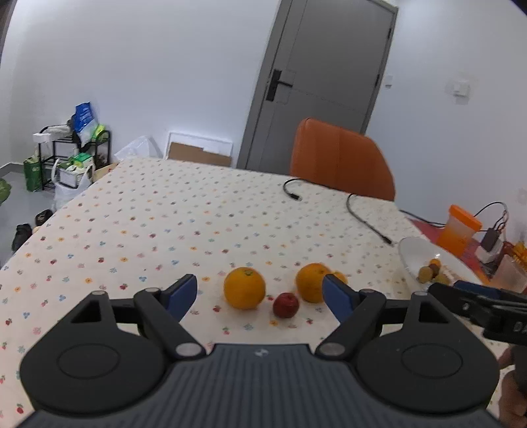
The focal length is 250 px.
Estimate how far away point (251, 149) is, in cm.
173.5
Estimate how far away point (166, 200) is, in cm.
35.7
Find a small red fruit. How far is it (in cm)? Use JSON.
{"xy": [286, 305], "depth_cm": 21.6}
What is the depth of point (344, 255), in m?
0.34
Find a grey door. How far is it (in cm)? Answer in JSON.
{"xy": [323, 82], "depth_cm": 153.1}
